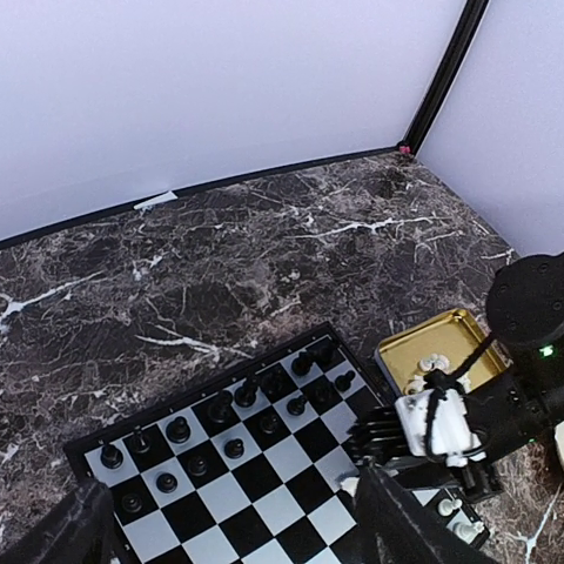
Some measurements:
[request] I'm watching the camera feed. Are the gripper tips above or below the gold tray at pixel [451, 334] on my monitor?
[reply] Below.
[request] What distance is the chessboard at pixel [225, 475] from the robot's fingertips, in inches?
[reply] 8.7 in.
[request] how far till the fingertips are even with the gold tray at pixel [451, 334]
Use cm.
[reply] 31.9 cm.
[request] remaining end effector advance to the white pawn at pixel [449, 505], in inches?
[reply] 4.7 in.
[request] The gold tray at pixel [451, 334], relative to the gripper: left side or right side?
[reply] Right.
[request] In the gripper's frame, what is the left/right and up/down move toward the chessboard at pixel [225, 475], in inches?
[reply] 0.2 in to the left, 6.6 in down.
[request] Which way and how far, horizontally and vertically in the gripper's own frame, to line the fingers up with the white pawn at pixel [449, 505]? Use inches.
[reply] 7.8 in to the right, 8.4 in down.
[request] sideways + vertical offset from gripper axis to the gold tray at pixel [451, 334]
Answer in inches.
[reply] 10.8 in to the right, 5.9 in down.
